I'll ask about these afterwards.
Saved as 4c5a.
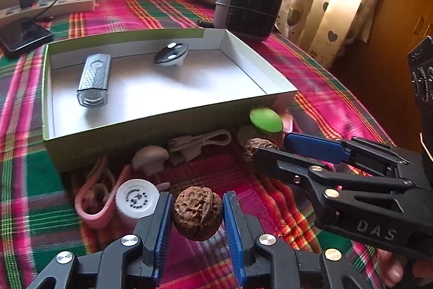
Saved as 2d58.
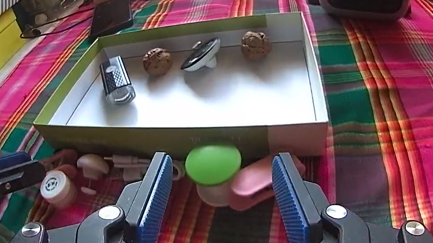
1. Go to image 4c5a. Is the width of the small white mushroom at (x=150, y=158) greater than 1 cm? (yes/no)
yes
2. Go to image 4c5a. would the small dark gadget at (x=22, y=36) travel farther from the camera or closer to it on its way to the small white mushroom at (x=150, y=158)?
closer
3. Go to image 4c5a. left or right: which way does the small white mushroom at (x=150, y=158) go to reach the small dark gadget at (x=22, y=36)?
left
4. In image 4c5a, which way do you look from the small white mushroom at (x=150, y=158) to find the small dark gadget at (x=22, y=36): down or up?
up
